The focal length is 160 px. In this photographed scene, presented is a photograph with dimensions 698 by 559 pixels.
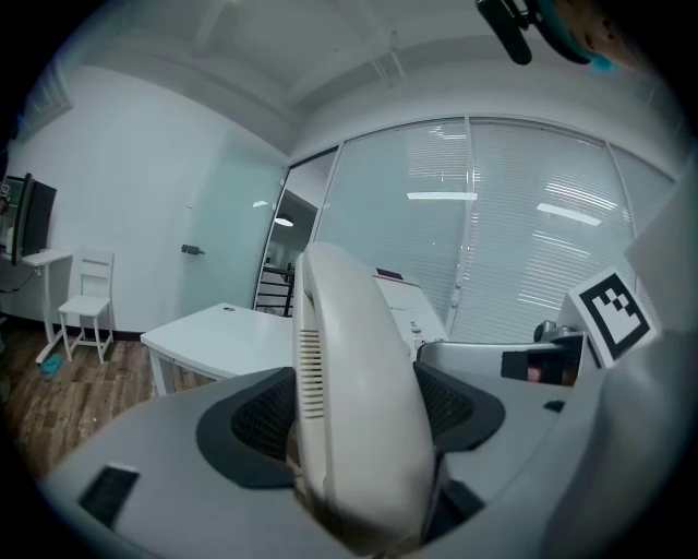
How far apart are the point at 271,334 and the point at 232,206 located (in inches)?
58.86

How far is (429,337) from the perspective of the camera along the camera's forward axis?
0.413 ft

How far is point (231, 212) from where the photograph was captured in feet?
4.512

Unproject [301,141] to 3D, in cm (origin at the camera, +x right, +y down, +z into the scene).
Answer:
(-62.5, -176.5, 166.0)

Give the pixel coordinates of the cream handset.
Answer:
(360, 349)

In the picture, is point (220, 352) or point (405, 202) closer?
point (220, 352)

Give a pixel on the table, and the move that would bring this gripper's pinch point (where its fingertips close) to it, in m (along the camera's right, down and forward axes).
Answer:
[217,334], offset (-0.490, 0.141, 0.371)

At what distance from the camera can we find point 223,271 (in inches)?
56.07

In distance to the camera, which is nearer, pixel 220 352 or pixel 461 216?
pixel 220 352

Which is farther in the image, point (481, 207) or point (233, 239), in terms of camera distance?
point (233, 239)

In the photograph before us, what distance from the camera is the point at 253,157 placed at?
138.1cm

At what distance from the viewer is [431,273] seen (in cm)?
76.6

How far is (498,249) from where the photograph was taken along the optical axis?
59.7 cm

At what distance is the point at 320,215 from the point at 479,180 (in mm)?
1120

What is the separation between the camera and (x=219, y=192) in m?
1.229

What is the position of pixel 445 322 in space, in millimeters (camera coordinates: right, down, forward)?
(443, 197, 697)

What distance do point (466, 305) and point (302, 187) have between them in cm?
247.0

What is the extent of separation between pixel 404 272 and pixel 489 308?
448 mm

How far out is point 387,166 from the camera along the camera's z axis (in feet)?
3.195
